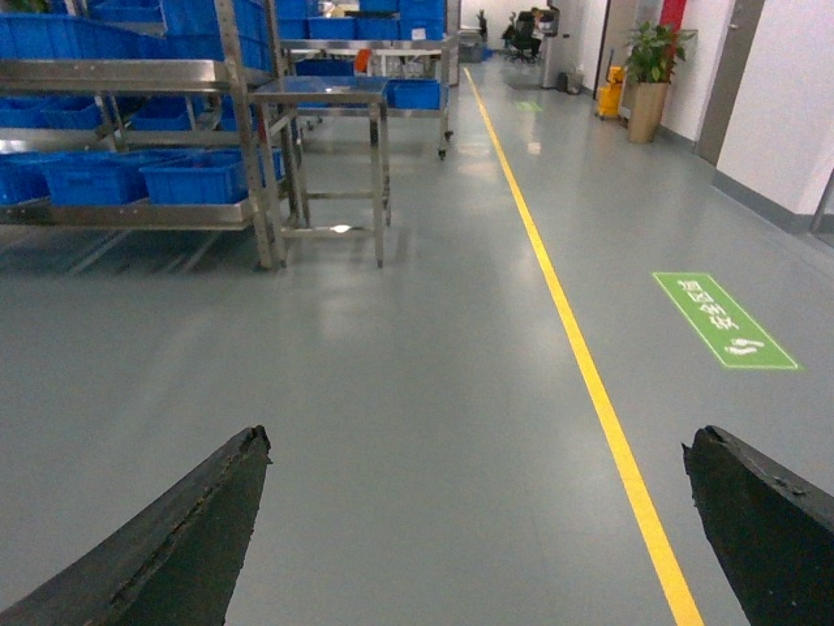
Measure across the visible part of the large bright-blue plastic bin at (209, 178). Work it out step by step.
Physical span ≈ 38.5 cm
Edge pixels: (149, 189), (244, 173)
Apparent span = √((244 − 149)² + (189 − 173)²) = 96 px
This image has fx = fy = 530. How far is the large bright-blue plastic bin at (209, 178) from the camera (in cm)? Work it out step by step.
Distance = focal length × physical span ÷ apparent span = 530 × 38.5 ÷ 96 = 212.6 cm
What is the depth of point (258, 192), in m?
2.288
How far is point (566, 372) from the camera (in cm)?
179.6
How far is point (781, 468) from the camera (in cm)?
8.6
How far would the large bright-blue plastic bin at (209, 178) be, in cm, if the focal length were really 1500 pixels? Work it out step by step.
Distance = focal length × physical span ÷ apparent span = 1500 × 38.5 ÷ 96 = 601.6 cm
